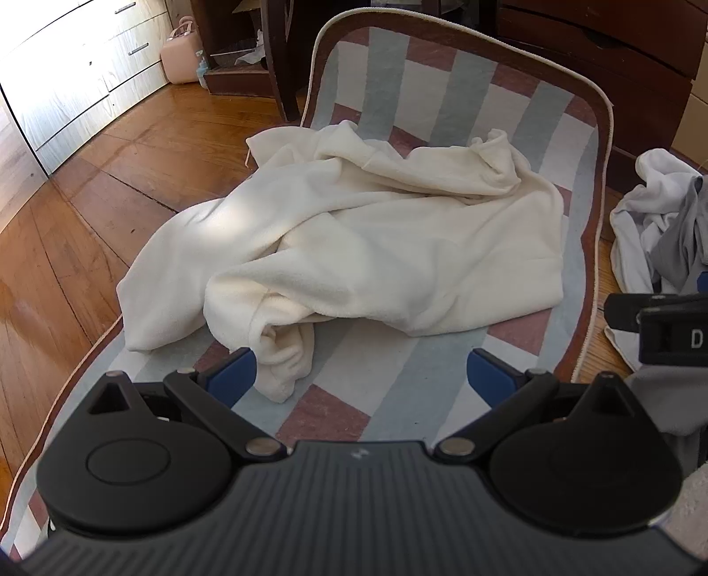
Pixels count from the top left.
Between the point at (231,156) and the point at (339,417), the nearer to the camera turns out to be the point at (339,417).
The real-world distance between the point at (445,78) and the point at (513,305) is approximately 340 millimetres.
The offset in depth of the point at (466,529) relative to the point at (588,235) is -368 millimetres.
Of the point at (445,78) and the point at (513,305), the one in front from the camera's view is the point at (513,305).
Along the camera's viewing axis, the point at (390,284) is 306 millimetres out.
